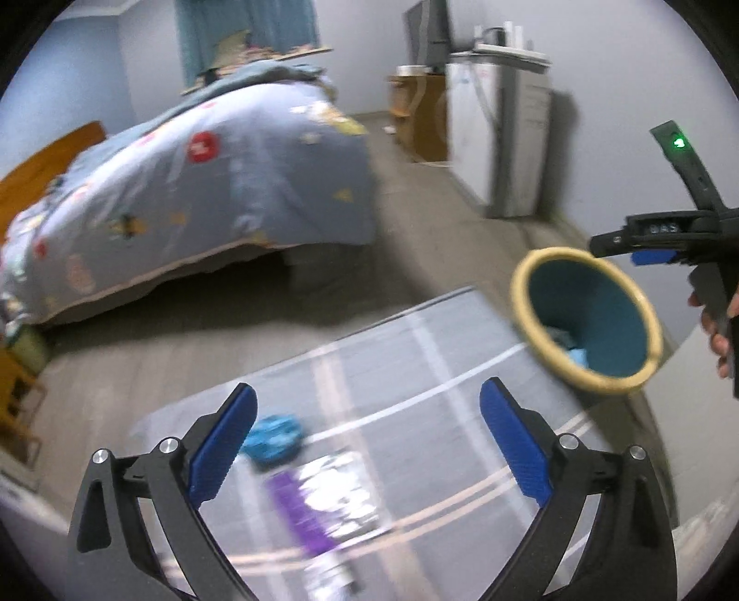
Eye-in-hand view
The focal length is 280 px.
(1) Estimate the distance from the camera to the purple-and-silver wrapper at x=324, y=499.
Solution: 22cm.
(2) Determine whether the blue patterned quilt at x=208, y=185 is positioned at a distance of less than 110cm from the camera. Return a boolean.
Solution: True
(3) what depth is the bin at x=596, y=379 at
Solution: 23cm.
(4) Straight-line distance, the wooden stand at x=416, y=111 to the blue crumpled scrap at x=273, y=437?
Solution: 148cm.
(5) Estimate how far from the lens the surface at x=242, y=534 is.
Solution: 20cm.
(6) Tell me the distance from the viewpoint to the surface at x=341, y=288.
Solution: 76cm.
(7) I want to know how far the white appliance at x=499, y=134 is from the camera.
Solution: 71cm.
